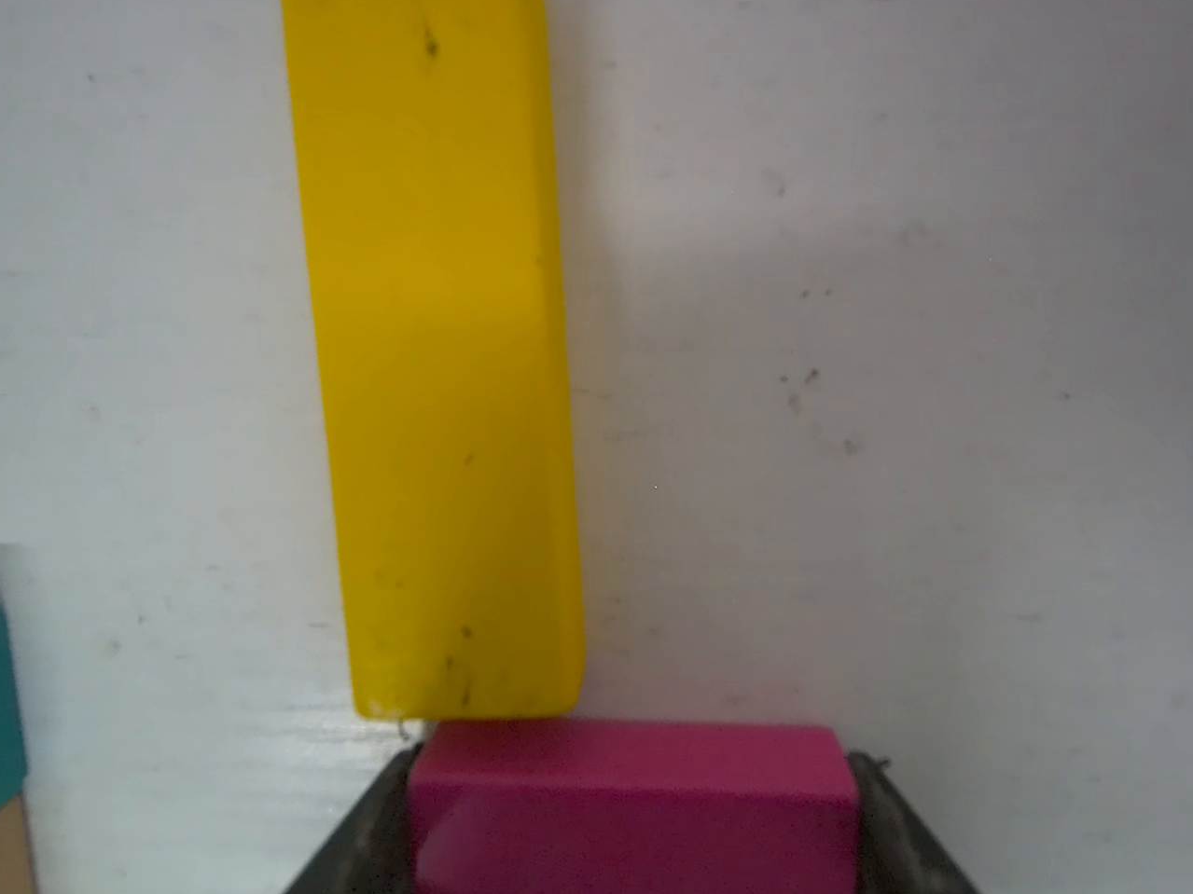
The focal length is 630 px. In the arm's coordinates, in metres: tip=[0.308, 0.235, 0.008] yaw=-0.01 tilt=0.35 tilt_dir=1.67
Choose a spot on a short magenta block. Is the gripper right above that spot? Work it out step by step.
Short magenta block: pixel (636, 843)
Spot straight below the gripper: (651, 793)
Error right in the image ≈ -0.002 m
Error up in the image ≈ 0.006 m (measured parallel to the ground, though from here the point appears below the landing spot)
Image right, in the arm's axes = (cos(yaw), sin(yaw)) = (cos(-0.01), sin(-0.01)) = (1.000, -0.010)
Image up, in the arm's axes = (-sin(yaw), cos(yaw)) = (0.010, 1.000)
Move = error right × image right + error up × image up = -0.002 × (1.000, -0.010) + 0.006 × (0.010, 1.000) = (-0.002, 0.006) m
New position = tip + move = (0.308, 0.235) + (-0.002, 0.006) = (0.306, 0.241) m
Length of the move = √((-0.002)² + 0.006²) = 0.006 m
Lined up (within 0.02 m)? 0.006 < 0.02, so yes
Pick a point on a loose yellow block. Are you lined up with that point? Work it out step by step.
Loose yellow block: pixel (436, 309)
Spot straight below the gripper: (651, 793)
Error right in the image ≈ -0.027 m
Error up in the image ≈ 0.067 m
Image right, in the arm's axes = (cos(yaw), sin(yaw)) = (cos(-0.01), sin(-0.01)) = (1.000, -0.010)
Image up, in the arm's axes = (-sin(yaw), cos(yaw)) = (0.010, 1.000)
Move = error right × image right + error up × image up = -0.027 × (1.000, -0.010) + 0.067 × (0.010, 1.000) = (-0.026, 0.067) m
New position = tip + move = (0.308, 0.235) + (-0.026, 0.067) = (0.282, 0.302) m
Length of the move = √((-0.026)² + 0.067²) = 0.072 m
Lined up (within 0.02 m)? 0.072 ≥ 0.02, so no
